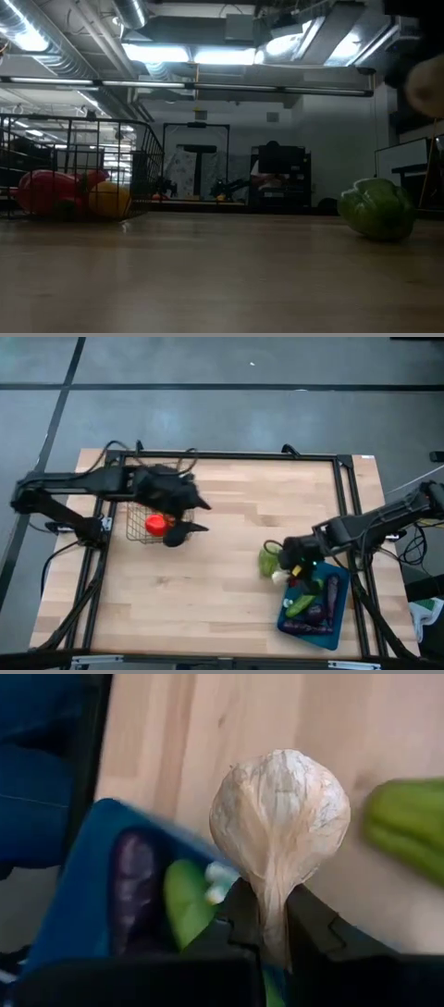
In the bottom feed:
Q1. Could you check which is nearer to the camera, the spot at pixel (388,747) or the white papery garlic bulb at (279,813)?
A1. the white papery garlic bulb at (279,813)

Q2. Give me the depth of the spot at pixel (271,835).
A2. 9.5 cm

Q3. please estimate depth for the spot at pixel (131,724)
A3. 29.7 cm

